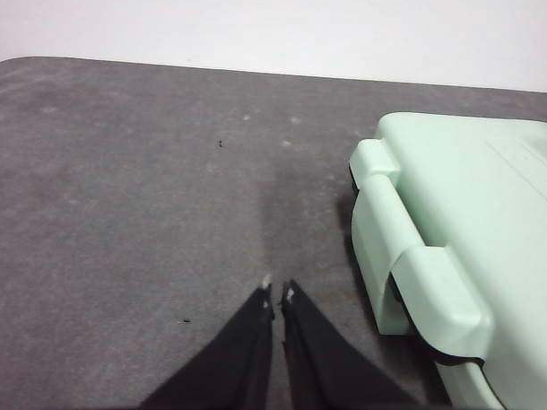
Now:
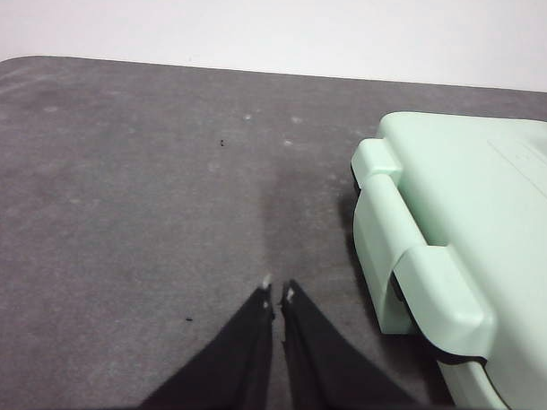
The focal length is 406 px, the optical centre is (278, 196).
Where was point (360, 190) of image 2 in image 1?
[359, 191]
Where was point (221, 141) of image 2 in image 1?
[220, 141]
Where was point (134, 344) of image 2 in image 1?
[131, 345]
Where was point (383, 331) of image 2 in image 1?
[381, 332]
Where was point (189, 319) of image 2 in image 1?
[187, 321]
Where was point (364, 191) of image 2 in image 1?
[362, 192]
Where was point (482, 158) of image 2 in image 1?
[481, 158]
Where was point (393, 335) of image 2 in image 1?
[391, 335]
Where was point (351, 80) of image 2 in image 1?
[350, 80]
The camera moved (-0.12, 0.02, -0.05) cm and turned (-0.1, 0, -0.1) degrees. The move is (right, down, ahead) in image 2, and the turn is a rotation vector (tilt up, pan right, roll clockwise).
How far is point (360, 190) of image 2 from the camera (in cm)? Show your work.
Same point in image 1: (359, 191)
Lens distortion: small
Without the rotation = (359, 191) rotated by (0.1, 0, 0.1) degrees = (359, 190)
Parallax in x = 359 − 360 = -1 px, too small to triangulate
Estimated depth ≈ 28.7 cm
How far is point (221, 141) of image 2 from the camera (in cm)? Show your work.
Same point in image 1: (220, 141)
Lens distortion: small
Without the rotation = (220, 141) rotated by (0.1, 0, 0.1) degrees = (220, 140)
Parallax in x = 220 − 221 = -1 px, too small to triangulate
Estimated depth ≈ 45.8 cm
